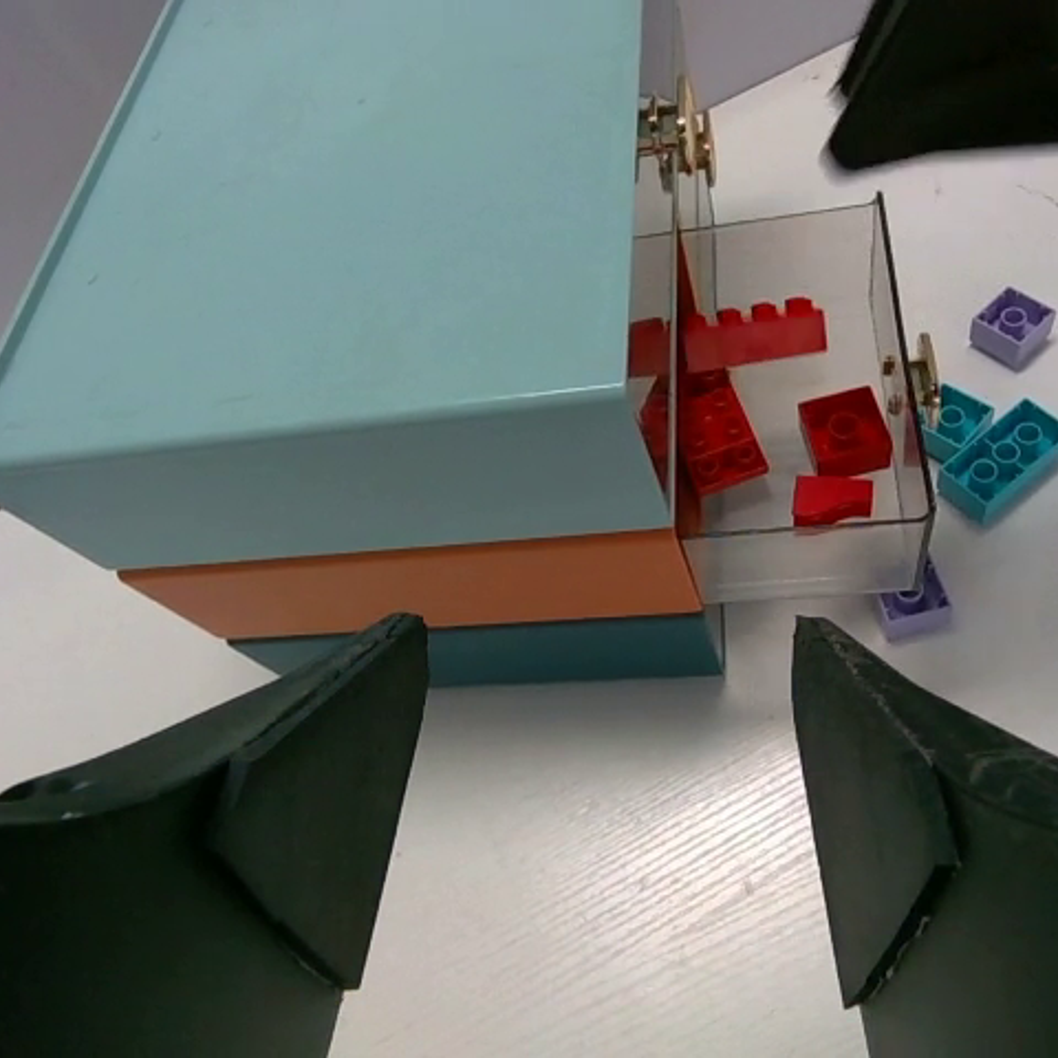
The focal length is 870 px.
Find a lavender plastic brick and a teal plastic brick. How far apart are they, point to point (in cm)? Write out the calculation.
Lavender plastic brick: pixel (1012, 329), depth ≈ 47.7 cm
Teal plastic brick: pixel (1008, 461), depth ≈ 43.8 cm
Gap in the image plane ≈ 7.9 cm
Depth gap = 47.7 − 43.8 = 3.9 cm
Distance = √(gap in the image plane² + depth gap²) = √(7.9² + 3.9²) = 8.8 cm
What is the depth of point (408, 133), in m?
0.316
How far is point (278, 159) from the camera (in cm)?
32.6
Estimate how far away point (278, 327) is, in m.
0.278
